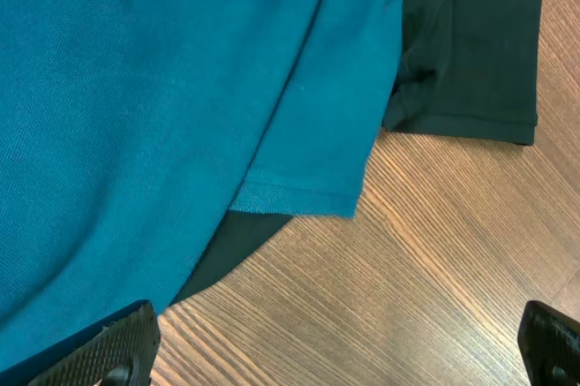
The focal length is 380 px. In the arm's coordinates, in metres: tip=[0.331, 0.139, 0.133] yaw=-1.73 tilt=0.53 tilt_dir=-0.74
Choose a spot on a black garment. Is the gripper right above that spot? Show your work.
Black garment: at (465, 84)
Going straight down, the gripper lands at: (270, 237)
Error right in the image ≈ 0.133 m
Error up in the image ≈ 0.103 m
Image right, in the arm's axes = (cos(yaw), sin(yaw)) = (cos(-1.73), sin(-1.73)) = (-0.159, -0.987)
Image up, in the arm's axes = (-sin(yaw), cos(yaw)) = (0.987, -0.159)
Move = error right * image right + error up * image up = 0.133 * (-0.159, -0.987) + 0.103 * (0.987, -0.159) = (0.081, -0.148) m
Target = tip + move = (0.331, 0.139) + (0.081, -0.148) = (0.412, -0.009) m
Length of the move = sqrt(0.081^2 + (-0.148)^2) = 0.169 m
Lined up (within 0.02 m)? 0.169 >= 0.02, so no
